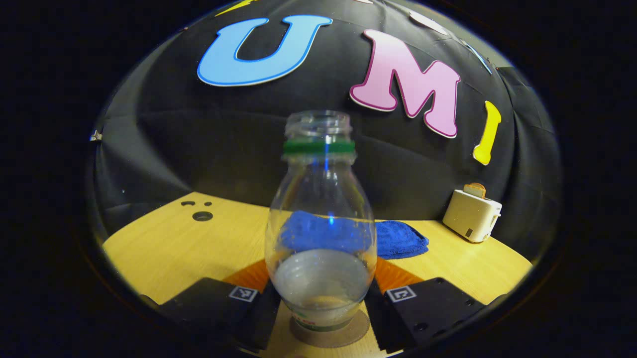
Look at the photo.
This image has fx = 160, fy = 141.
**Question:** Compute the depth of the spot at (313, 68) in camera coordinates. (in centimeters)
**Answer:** 26.7

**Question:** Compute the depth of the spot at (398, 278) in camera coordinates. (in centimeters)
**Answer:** 7.4

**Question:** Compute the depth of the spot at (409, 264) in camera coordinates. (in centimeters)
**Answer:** 25.0

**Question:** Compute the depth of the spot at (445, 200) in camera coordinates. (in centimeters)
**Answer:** 45.5

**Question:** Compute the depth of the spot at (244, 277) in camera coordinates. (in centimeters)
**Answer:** 7.8

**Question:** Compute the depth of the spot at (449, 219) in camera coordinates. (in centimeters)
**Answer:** 42.1

